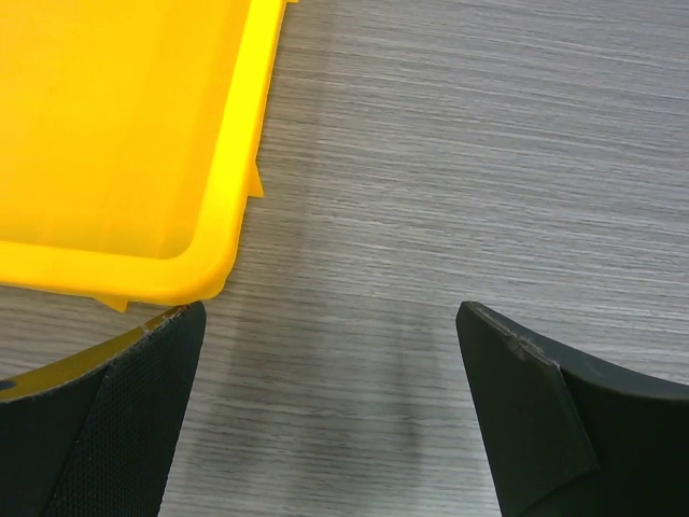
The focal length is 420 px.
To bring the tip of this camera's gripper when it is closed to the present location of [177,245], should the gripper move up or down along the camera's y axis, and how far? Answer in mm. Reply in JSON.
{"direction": "up", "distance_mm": 26}

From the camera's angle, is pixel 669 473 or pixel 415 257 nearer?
pixel 669 473

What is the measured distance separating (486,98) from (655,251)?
12.0 cm

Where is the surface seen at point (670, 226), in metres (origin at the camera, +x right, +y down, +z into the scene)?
(0.168, -0.018, 0.216)

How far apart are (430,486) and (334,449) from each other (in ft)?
0.132

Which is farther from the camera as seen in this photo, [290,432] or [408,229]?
[408,229]

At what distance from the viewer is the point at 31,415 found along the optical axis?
0.215 feet

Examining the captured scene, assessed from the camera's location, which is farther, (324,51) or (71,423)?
(324,51)

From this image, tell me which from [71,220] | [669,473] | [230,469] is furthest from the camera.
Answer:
[71,220]

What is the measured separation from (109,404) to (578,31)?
32.1 cm

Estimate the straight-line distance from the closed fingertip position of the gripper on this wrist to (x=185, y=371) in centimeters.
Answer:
5.2

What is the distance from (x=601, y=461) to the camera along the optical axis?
0.072 m

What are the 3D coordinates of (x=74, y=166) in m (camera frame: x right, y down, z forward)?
(-0.134, -0.047, 0.207)

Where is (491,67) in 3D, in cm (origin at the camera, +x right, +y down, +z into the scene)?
(8.7, -11.6, 25.1)

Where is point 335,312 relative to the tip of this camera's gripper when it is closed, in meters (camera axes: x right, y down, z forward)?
(-0.001, 0.005, 0.040)

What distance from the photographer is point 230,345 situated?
0.593 ft

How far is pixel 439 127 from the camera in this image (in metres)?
0.232

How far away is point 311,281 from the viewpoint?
194 mm

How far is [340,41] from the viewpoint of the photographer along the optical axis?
0.826 ft

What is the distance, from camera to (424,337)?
0.187m

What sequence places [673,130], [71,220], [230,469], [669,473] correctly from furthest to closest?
[673,130] > [71,220] > [230,469] > [669,473]

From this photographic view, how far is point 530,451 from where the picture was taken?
9.9cm

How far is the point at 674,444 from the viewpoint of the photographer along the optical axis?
57 mm

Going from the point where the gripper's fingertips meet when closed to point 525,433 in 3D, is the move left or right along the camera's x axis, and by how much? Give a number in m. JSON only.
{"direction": "right", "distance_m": 0.047}

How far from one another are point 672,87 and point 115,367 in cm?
32.4

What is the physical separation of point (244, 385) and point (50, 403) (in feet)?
0.357

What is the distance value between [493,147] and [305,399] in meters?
0.163
